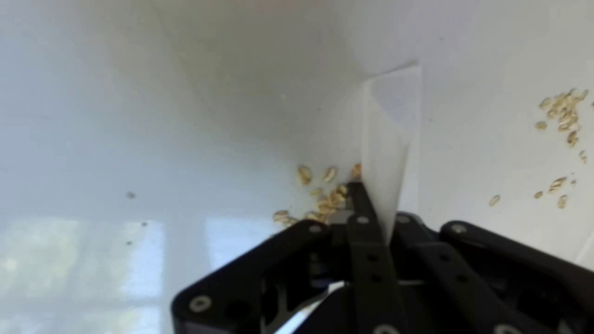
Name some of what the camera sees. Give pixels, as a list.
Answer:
- thin white sheet (390, 125)

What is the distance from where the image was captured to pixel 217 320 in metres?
0.083

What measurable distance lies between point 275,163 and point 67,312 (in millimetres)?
108

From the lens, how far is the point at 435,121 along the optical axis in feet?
0.592

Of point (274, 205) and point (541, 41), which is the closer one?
point (274, 205)

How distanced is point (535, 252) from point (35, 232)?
173 millimetres

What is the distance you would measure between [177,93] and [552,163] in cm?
25.6

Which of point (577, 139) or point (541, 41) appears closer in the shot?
point (541, 41)

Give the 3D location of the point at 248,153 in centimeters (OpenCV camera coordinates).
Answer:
(-2.2, -0.6, 14.5)

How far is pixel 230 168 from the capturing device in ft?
0.476

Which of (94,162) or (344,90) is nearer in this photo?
(94,162)

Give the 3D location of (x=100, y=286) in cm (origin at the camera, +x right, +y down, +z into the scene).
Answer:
(-8.5, 5.0, 14.4)

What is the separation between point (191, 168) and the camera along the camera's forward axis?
0.454ft

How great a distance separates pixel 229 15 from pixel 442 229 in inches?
4.25

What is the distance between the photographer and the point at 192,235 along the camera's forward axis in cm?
15.1

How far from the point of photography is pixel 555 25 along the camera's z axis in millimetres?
188

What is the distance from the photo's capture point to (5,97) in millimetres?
106

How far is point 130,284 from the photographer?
15.0 centimetres
